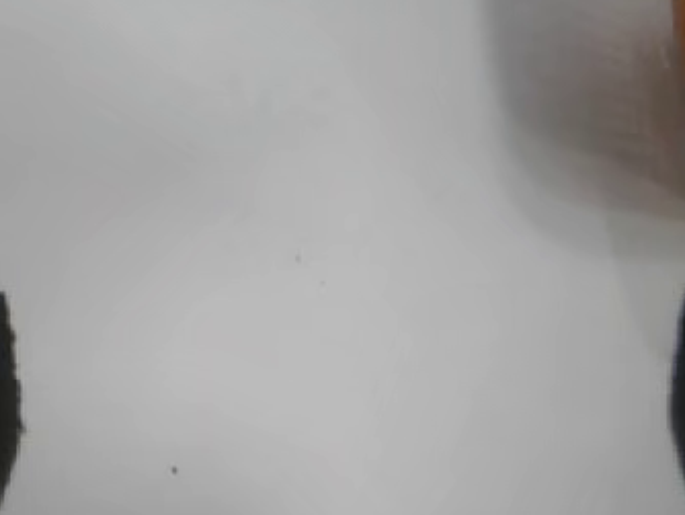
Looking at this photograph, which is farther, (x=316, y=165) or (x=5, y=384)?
(x=316, y=165)

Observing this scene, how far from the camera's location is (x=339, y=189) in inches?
17.99

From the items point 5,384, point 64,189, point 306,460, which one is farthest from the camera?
point 64,189

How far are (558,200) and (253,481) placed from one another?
0.178m

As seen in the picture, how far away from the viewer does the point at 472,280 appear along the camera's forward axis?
0.435 m

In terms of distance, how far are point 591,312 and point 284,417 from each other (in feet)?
0.428

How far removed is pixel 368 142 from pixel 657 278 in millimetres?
136

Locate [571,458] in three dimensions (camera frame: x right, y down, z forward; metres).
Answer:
(0.083, 0.072, 0.396)

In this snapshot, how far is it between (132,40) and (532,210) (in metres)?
0.205

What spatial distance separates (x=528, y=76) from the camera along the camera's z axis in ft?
1.634

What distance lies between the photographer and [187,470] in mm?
386

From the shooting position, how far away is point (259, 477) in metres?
0.387

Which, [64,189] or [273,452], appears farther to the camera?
[64,189]

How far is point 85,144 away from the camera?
0.463m

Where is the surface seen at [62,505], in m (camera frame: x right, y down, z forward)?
(-0.096, 0.084, 0.378)

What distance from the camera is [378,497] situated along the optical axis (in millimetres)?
385

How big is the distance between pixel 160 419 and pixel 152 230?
0.083 m

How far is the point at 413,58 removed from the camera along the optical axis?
19.73 inches

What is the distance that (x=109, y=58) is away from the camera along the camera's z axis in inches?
19.35

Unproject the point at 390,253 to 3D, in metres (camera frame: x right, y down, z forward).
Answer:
(0.020, -0.002, 0.440)

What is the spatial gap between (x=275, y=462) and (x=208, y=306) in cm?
6.9

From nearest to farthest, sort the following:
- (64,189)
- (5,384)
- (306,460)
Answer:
(5,384) → (306,460) → (64,189)
